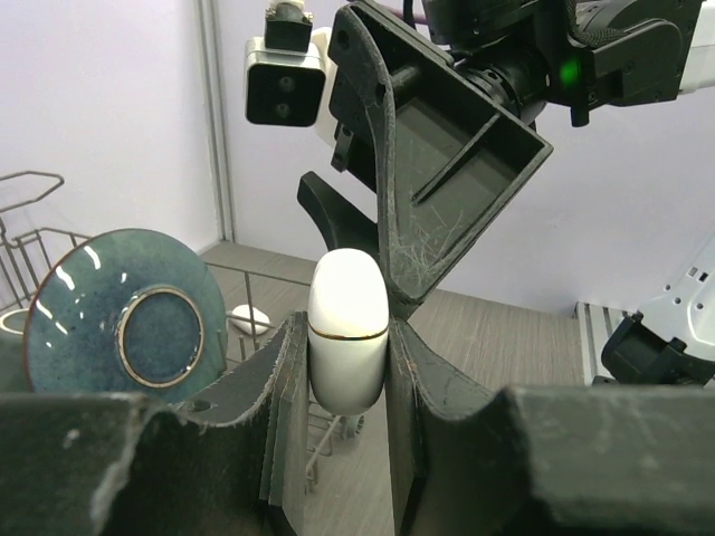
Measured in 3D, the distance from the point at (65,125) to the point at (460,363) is 64.2 cm.
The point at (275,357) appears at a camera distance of 10.0 cm.
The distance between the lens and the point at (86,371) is 35.0 cm.
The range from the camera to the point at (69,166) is 62.5 cm.
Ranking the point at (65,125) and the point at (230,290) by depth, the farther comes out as the point at (230,290).
